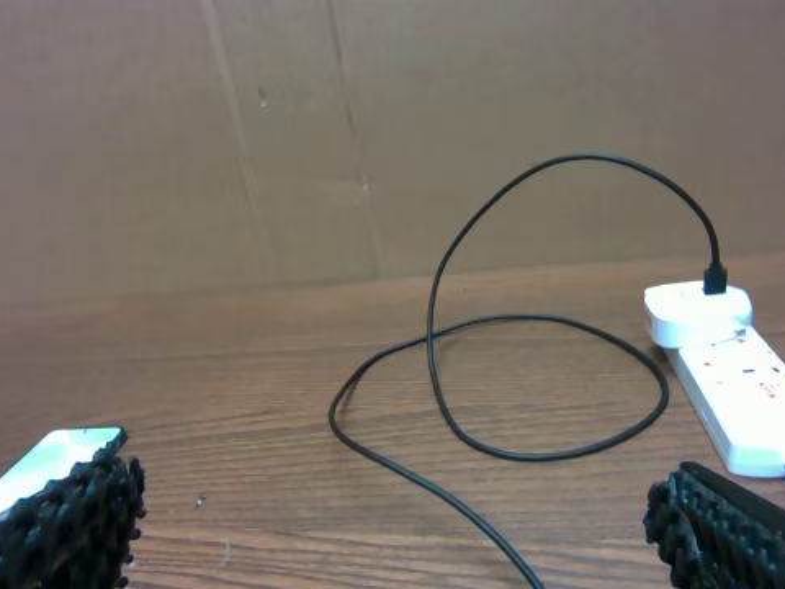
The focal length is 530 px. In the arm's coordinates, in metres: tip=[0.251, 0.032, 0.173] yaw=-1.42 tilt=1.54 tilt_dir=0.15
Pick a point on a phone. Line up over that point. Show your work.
Phone: at (67, 447)
Spot straight below the gripper: below the image
Offset right in the image ~ -0.309 m
Offset up in the image ~ 0.255 m
Image right, in the arm's axes = (cos(yaw), sin(yaw)) = (cos(-1.42), sin(-1.42)) = (0.150, -0.989)
Image up, in the arm's axes = (-sin(yaw), cos(yaw)) = (0.989, 0.150)
Move = offset right * image right + offset up * image up = -0.309 * (0.150, -0.989) + 0.255 * (0.989, 0.150) = (0.206, 0.344) m
Target = tip + move = (0.251, 0.032) + (0.206, 0.344) = (0.457, 0.376) m
Distance to move = sqrt(0.206**2 + 0.344**2) = 0.401 m
Lined up before the move (within 0.02 m)? 0.401 >= 0.02, so no
